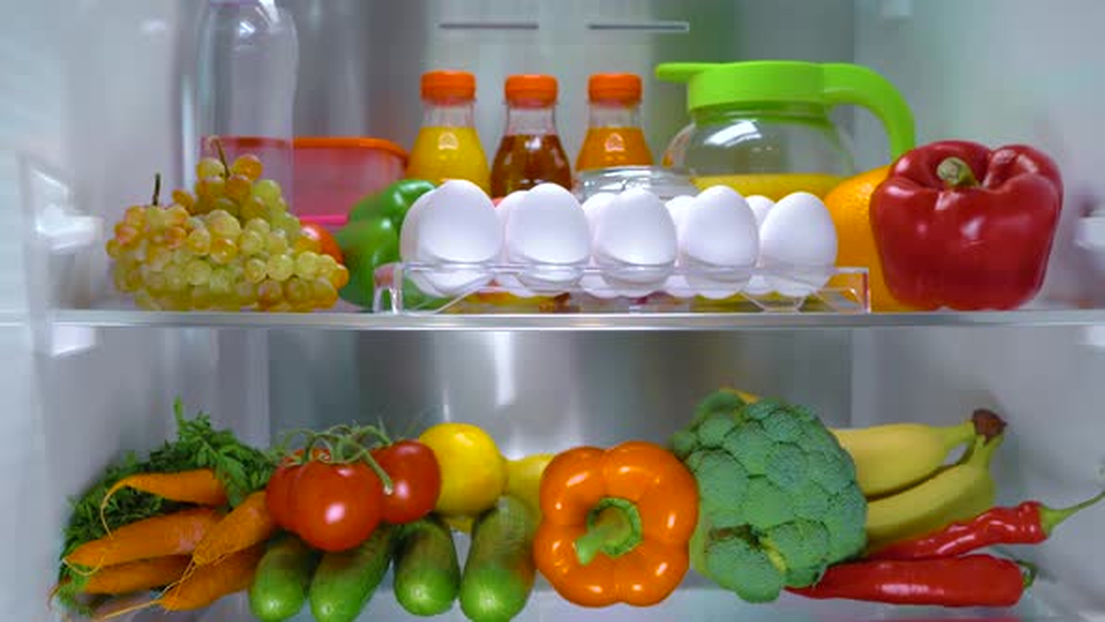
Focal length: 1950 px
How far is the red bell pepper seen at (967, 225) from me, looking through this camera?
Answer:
0.989 meters
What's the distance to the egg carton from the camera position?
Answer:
0.974 meters
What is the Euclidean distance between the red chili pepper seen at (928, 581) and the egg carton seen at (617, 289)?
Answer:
0.230 meters
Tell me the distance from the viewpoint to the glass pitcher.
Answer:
1.128 meters
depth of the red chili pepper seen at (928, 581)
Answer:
1.023 meters
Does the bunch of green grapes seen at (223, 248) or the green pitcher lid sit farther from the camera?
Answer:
the green pitcher lid
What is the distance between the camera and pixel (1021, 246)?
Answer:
0.981 meters
